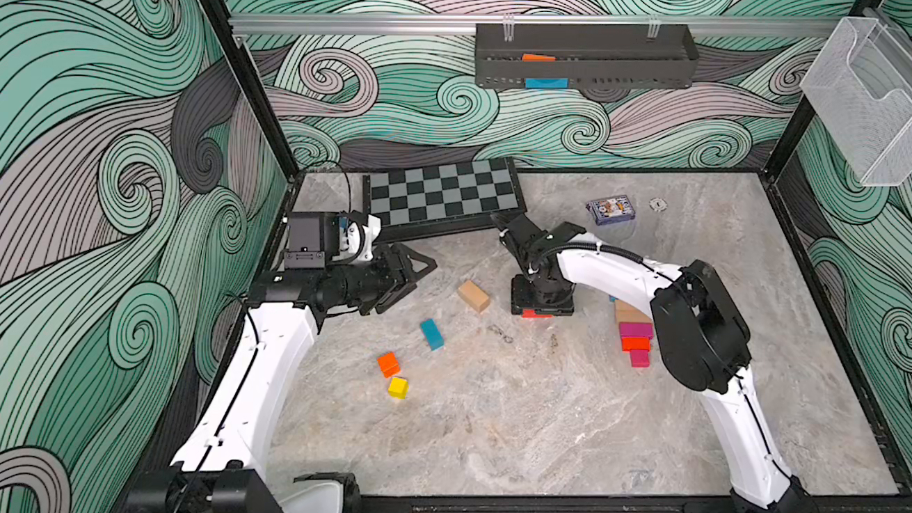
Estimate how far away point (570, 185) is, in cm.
121.3
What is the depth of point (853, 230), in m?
0.999
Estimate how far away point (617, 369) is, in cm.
91.8
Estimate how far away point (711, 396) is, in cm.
59.0
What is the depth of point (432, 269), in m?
0.767
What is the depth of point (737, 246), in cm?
110.2
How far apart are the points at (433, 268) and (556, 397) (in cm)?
33.1
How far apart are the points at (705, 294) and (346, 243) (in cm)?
48.9
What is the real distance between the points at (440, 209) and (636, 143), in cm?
50.0
